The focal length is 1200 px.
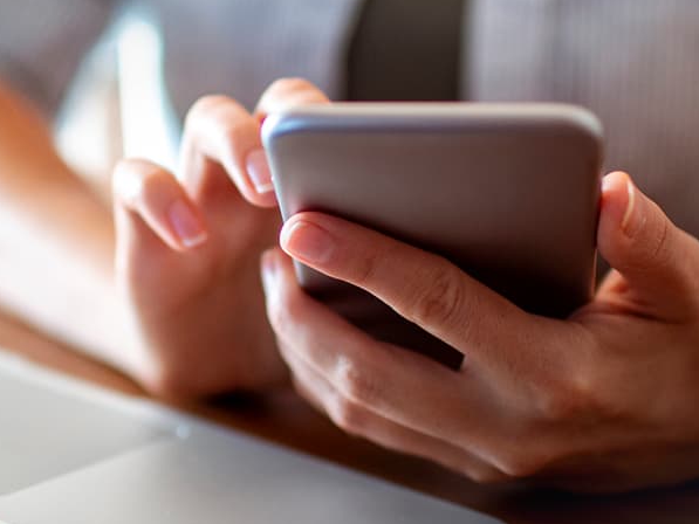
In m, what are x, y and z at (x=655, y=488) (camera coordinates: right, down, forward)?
(0.08, 0.06, 0.34)

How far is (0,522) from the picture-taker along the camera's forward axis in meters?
0.27

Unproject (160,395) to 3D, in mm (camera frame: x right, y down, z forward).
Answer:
(-62, 44, 394)

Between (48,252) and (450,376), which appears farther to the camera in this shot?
(48,252)

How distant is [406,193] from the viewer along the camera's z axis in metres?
0.26

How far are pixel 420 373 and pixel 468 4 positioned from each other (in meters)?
0.30

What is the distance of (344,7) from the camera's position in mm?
558

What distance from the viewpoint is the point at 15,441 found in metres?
0.33

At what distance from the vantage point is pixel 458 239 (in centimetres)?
27

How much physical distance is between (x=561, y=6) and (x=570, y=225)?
29 centimetres

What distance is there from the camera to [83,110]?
0.68 m

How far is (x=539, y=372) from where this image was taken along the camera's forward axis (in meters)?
0.29

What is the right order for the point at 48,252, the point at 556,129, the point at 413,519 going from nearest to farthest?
1. the point at 556,129
2. the point at 413,519
3. the point at 48,252

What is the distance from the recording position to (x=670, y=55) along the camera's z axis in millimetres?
529

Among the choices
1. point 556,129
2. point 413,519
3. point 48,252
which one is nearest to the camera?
point 556,129

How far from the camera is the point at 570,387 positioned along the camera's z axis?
0.98ft

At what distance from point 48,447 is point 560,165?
6.5 inches

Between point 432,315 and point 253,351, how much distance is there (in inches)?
4.8

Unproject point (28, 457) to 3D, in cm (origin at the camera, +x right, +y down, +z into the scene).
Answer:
(-9, 5, 32)

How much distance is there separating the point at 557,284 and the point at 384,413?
6 cm

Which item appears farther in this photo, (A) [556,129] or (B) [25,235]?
(B) [25,235]

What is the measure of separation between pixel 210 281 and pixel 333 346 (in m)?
0.08

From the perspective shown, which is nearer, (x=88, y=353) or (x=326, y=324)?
(x=326, y=324)
